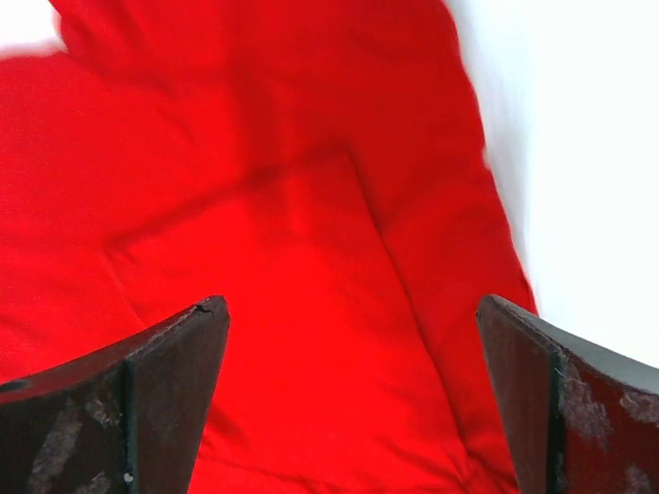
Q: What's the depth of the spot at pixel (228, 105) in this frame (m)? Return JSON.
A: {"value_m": 0.238}
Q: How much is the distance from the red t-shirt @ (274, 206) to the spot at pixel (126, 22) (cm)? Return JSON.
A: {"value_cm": 12.0}
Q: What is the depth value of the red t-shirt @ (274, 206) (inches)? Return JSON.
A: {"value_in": 9.9}
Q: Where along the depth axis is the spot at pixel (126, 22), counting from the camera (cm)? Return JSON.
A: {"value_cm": 23.4}
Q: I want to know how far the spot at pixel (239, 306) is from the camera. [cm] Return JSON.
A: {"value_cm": 27.2}
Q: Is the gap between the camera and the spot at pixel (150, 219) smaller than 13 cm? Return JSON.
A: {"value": false}
